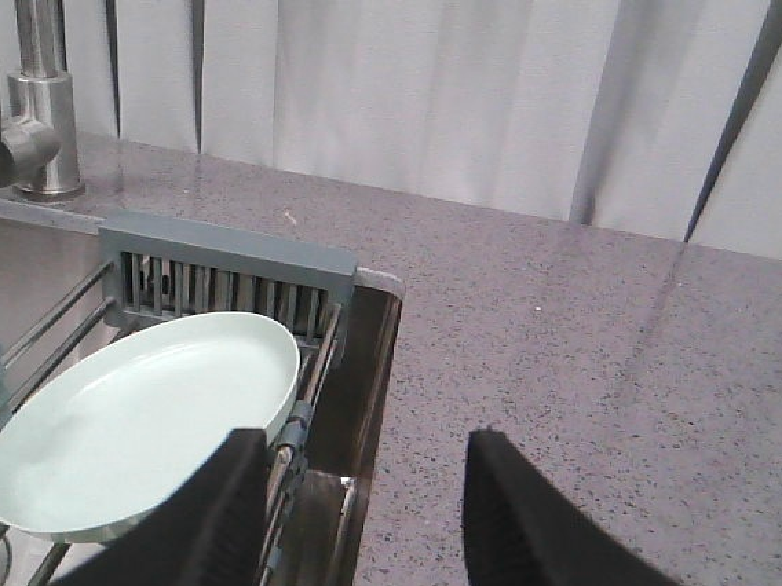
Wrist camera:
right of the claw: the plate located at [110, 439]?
No.
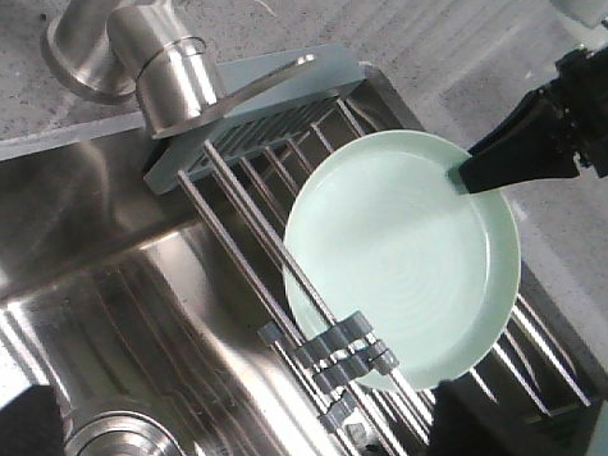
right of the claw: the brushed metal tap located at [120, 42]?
No.
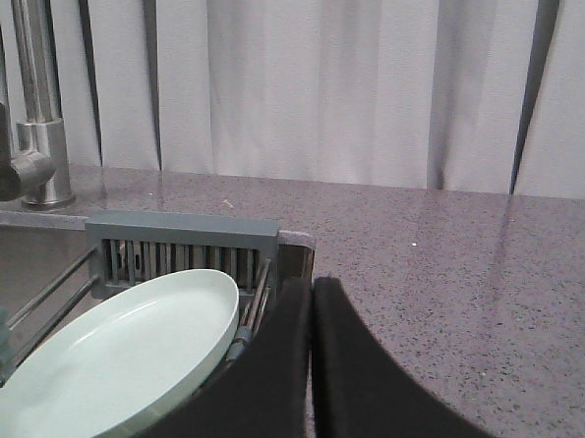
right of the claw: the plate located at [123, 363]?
No.
